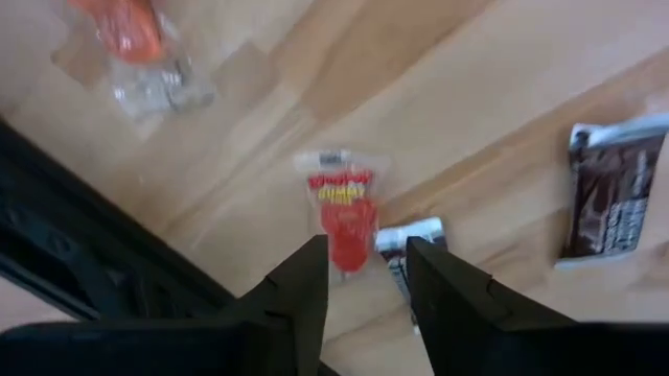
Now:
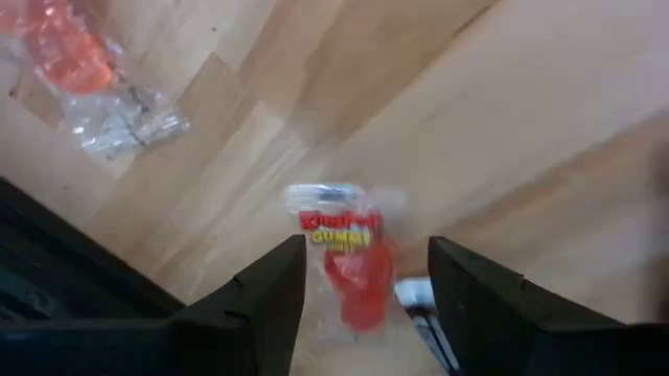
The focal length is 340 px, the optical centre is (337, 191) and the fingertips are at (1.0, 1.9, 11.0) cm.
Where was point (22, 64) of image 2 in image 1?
[77, 29]
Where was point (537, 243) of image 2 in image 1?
[480, 199]
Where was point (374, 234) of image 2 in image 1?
[365, 191]
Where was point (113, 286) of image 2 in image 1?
[125, 238]
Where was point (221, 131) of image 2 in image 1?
[245, 102]
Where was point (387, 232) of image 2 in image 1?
[374, 189]
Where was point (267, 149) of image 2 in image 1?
[282, 119]
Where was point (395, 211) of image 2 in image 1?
[382, 172]
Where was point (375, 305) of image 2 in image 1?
[360, 251]
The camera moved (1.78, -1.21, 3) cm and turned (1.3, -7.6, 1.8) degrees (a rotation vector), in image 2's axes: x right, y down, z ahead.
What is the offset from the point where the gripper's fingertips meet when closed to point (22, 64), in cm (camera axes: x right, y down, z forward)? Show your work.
In image 1: (77, 29)
Lens distortion: small
Corrected for the turn = (77, 29) rotated by (-1.3, 7.6, -1.8) degrees = (140, 58)
Parallax in x = 140 - 22 = 118 px
Pixels from centre = 140 - 337 = -197 px
Depth = (focal length * move right - pixels from centre * move ahead) / parallax = (340 * 1.78 - (-197) * 3) / 118 = (605.2 - (-591)) / 118 = 1196.2 / 118 = 10.1 cm
Right of the camera ≈ -9.5 cm
Down from the camera ≈ -3.9 cm
From the fingertips = (right, down, depth) - fingertips = (-9.5, -3.9, 10.1) - (1.0, 1.9, 11.0) = (-10.5, -5.8, -0.9) cm
Would the fingertips close on that exact spot? no
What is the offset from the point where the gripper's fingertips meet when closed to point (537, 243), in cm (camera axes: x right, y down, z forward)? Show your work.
In image 1: (480, 199)
Lens distortion: small
Corrected for the turn = (480, 199) rotated by (-1.3, 7.6, -1.8) degrees = (537, 202)
Parallax in y = 202 - 243 = -41 px
Pixels from centre = 202 - 191 = 11 px
Depth = (focal length * move down - pixels from centre * move ahead) / parallax = (340 * (-1.21) - 11 * 3) / (-41) = (-411.4 - 33) / (-41) = -444.4 / (-41) = 10.8 cm
Right of the camera = (x - centre x) * depth / focal length = (537 - 337) * 10.8 / 340 = 6.4 cm
Down from the camera = (y - centre y) * depth / focal length = (243 - 191) * 10.8 / 340 = 1.7 cm
From the fingertips = (right, down, depth) - fingertips = (6.4, 1.7, 10.8) - (1.0, 1.9, 11.0) = (5.4, -0.2, -0.2) cm
Would the fingertips close on that exact spot? no
